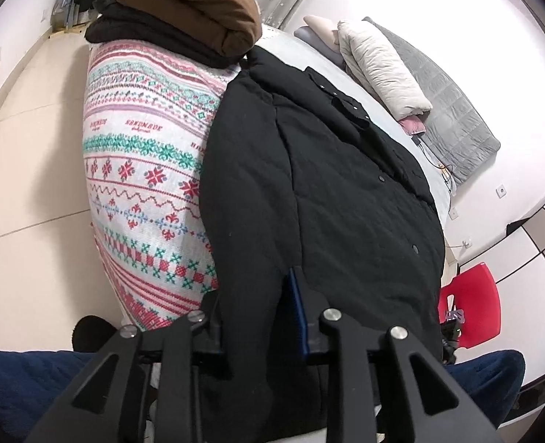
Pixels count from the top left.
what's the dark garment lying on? a patterned cover with small motifs
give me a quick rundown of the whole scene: A long black garment is spread across a patterned cover in a room with a pale tiled floor. Brown and black folded fabric sits at the top left, and pillows are at the far end near a white wall with outlets. Something red is at the right, and black gripper parts show along the bottom.
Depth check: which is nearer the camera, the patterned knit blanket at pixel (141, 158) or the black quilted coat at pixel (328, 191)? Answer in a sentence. Between the patterned knit blanket at pixel (141, 158) and the black quilted coat at pixel (328, 191), the one closer to the camera is the patterned knit blanket.
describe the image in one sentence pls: A black garment is laid out over a patterned cover, with a dark gripper in the foreground and pillows toward the back.
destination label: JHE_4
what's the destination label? The destination label is JHE_4.
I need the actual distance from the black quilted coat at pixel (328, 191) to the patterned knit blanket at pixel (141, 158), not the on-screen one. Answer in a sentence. The segment joining the black quilted coat at pixel (328, 191) and the patterned knit blanket at pixel (141, 158) has a length of 17.1 centimeters.
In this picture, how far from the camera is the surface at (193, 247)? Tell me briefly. The depth at the surface at (193, 247) is 12.8 centimeters.
